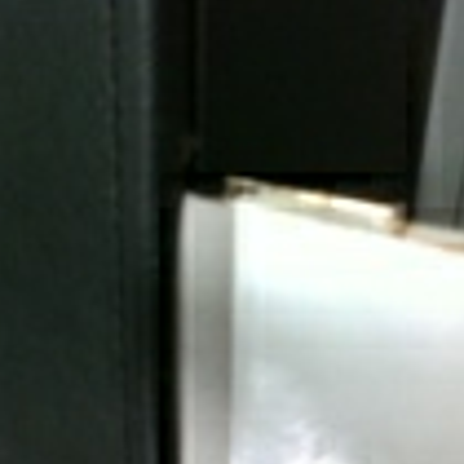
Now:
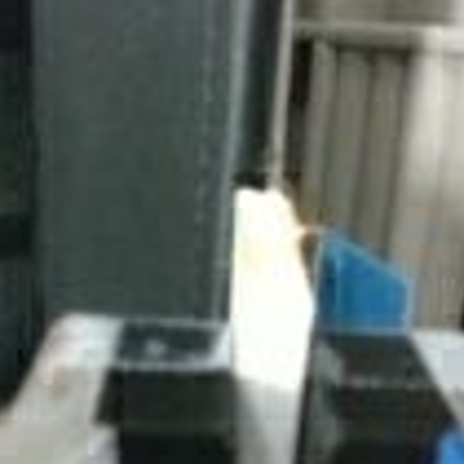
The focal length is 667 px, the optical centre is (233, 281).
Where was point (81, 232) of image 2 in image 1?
out of view
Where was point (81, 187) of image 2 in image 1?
out of view
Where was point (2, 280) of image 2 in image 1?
out of view
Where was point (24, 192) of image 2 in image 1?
out of view
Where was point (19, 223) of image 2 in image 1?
out of view
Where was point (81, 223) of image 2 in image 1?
out of view
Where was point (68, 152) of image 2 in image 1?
out of view
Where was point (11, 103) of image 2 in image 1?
out of view
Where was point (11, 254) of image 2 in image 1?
out of view
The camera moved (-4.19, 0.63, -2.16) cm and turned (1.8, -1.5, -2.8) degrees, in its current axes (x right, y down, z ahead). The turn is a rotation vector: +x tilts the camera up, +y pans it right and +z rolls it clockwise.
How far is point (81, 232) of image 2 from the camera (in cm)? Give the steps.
Same point in image 1: out of view, so can't triangulate
Estimated depth ≈ 24.7 cm
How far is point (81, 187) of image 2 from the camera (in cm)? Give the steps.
Same point in image 1: out of view, so can't triangulate
Estimated depth ≈ 24.2 cm
